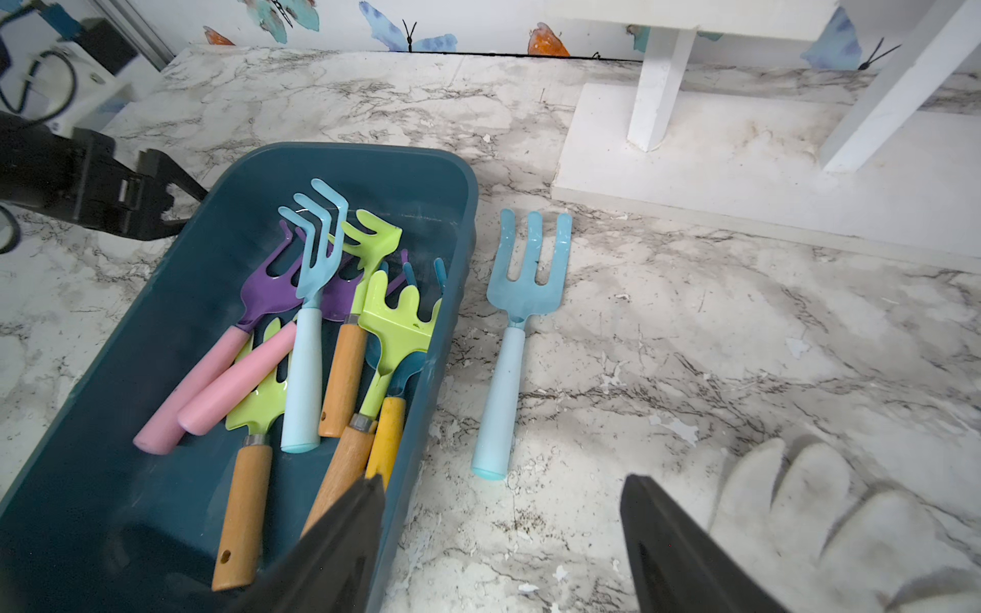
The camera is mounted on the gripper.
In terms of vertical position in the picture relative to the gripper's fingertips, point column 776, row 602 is further down.
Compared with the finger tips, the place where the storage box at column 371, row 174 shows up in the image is higher.
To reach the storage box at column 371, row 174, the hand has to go left.
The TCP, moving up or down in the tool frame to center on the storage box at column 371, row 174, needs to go 0.046 metres up.
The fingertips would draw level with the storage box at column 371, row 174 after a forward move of 0.270 metres.
